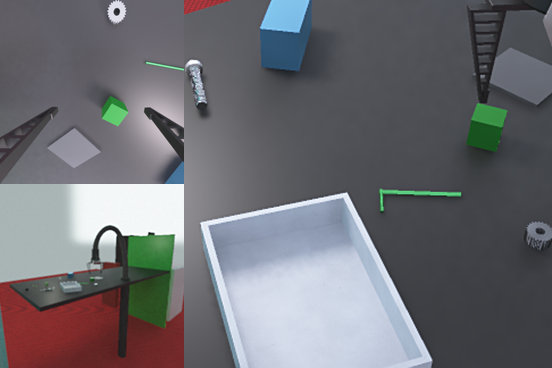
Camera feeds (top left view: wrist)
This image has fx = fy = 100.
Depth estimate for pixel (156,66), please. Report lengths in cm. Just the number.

16.0

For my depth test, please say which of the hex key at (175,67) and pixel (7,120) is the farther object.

pixel (7,120)

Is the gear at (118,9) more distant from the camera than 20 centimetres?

nope

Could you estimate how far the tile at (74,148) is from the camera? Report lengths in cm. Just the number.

23.4

